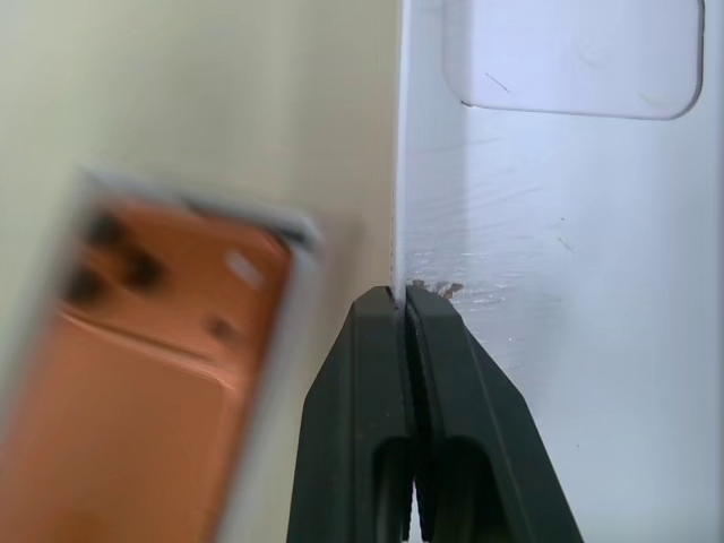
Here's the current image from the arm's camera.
Prompt: Can you tell how far the point at (x=442, y=505) is from the camera, in mm?
Response: 62 millimeters

Prompt: Tell me how far into the scene the point at (x=463, y=100) sits, measured from the camera. In mm, please.
Response: 121 millimeters

Prompt: I'd like to know the distance between the point at (x=630, y=114) and the point at (x=442, y=505). In mm, please.
Response: 118 millimeters

Prompt: distance from the point at (x=683, y=63) to the point at (x=434, y=235), in mm?
Response: 89 millimeters

Prompt: From the camera's point of view, is the point at (x=577, y=104) more than 200 millimeters away? (Y/N)
Response: N

Prompt: What's the depth of the point at (x=630, y=114) in this frame, in mm?
Response: 124 millimeters

